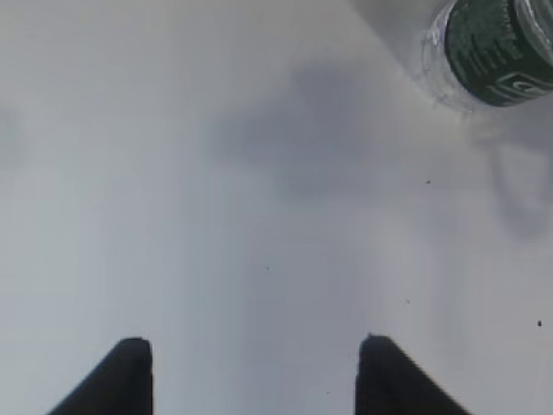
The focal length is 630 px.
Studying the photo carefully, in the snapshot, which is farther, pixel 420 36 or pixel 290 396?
pixel 420 36

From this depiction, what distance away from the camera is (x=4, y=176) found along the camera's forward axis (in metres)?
0.284

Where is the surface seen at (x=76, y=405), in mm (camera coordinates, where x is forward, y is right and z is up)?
(90, -29, -28)

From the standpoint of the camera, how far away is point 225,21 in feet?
1.019

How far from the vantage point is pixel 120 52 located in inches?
11.75

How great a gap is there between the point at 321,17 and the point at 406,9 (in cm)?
4.6

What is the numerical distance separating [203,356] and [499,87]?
7.11 inches

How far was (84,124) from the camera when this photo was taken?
0.293 m

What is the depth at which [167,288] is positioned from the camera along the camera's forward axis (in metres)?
0.297

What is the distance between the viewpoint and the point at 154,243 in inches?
11.68

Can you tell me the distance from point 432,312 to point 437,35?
0.136m

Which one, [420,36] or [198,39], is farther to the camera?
[420,36]

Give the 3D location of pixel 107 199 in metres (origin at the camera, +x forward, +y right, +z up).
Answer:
(0.293, -0.079, 0.004)

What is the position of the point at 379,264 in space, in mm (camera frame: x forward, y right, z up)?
(321, 51, -29)

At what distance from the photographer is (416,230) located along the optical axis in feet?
1.071

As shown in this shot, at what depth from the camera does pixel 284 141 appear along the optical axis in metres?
0.314

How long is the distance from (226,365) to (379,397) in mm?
207

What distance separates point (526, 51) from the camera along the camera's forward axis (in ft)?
0.839

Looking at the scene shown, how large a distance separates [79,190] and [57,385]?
0.292ft

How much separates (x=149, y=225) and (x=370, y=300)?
0.115m
